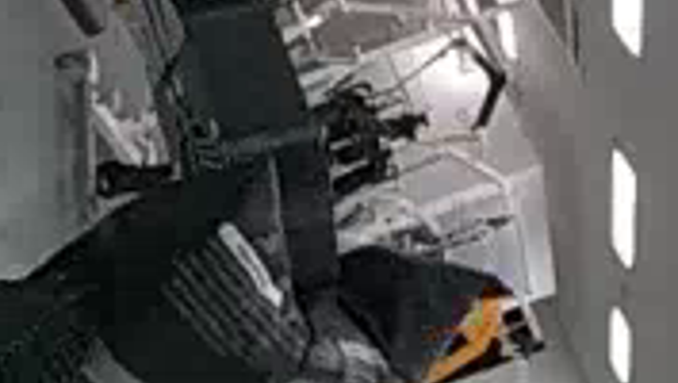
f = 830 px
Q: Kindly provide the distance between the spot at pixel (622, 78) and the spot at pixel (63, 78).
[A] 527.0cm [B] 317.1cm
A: [B] 317.1cm
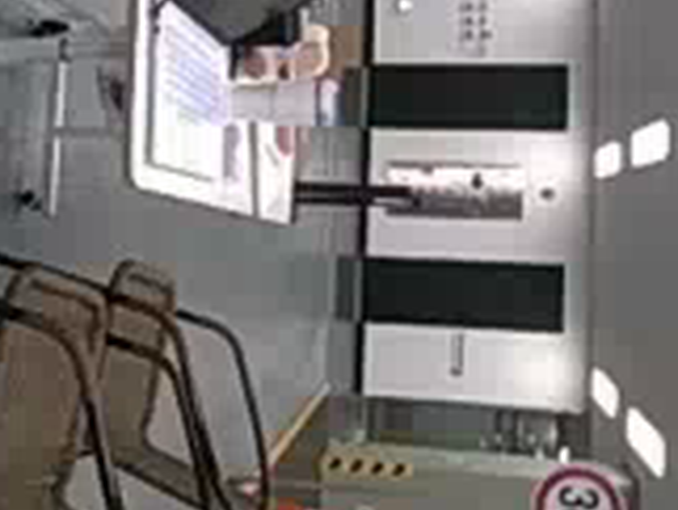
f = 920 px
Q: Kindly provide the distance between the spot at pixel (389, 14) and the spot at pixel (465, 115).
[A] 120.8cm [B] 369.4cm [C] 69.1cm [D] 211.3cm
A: [A] 120.8cm
